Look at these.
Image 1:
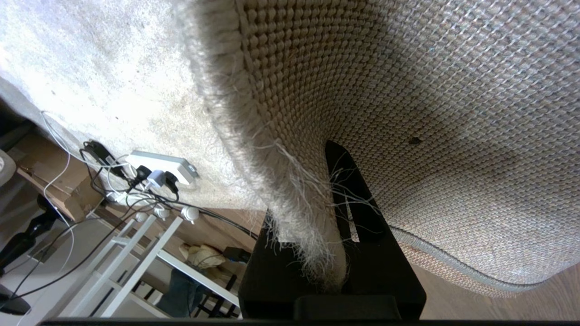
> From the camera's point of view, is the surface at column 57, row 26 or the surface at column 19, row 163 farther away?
The surface at column 19, row 163
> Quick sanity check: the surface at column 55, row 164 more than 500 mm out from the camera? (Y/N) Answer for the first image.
Y
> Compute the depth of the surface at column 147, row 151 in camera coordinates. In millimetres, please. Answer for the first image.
About 701 mm
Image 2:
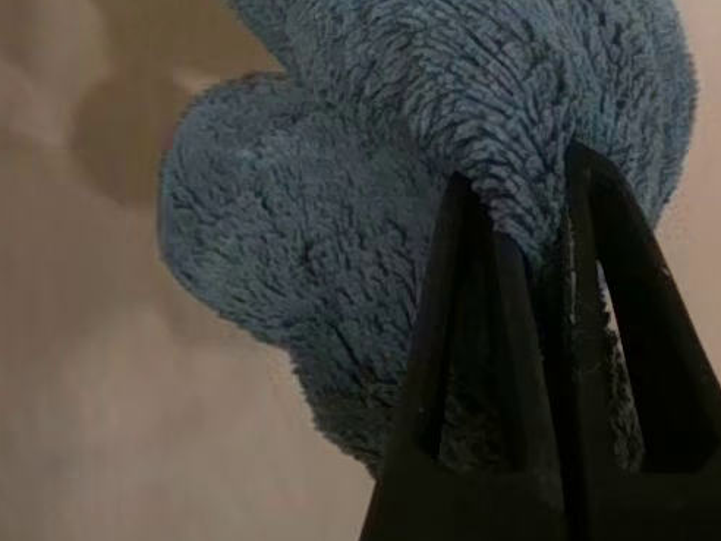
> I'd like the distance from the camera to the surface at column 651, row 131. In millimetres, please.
About 133 mm
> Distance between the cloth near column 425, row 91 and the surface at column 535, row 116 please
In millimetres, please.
About 16 mm
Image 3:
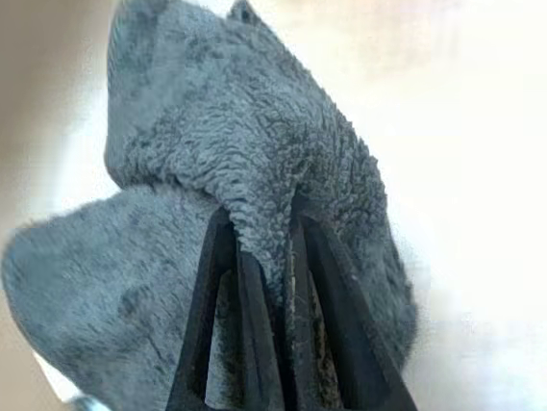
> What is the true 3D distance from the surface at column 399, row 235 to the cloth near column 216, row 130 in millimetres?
About 66 mm
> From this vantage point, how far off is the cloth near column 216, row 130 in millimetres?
About 140 mm
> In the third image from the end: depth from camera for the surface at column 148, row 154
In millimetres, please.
About 691 mm
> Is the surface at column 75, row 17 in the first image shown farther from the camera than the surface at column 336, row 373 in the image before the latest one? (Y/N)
Y
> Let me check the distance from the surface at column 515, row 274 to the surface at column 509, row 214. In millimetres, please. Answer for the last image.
About 17 mm
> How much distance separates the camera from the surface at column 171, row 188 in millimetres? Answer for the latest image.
About 149 mm
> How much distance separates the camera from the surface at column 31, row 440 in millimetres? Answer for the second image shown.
About 386 mm
